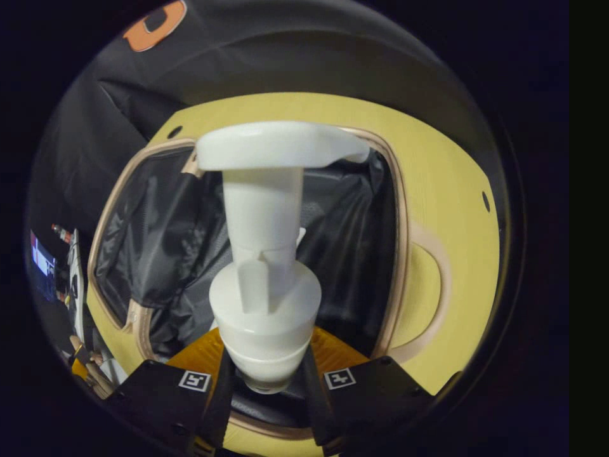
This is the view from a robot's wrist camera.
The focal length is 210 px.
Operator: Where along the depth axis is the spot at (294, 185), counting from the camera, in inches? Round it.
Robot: 2in.
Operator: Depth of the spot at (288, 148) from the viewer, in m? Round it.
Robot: 0.05m from the camera.
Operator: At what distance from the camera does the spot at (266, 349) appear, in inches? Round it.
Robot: Maybe 3in.
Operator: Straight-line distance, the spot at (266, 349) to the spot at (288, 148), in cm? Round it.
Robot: Roughly 8cm in a straight line.
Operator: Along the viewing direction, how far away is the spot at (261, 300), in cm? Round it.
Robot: The camera is 7cm from the spot at (261, 300).
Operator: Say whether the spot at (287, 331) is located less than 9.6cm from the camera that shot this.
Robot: Yes.
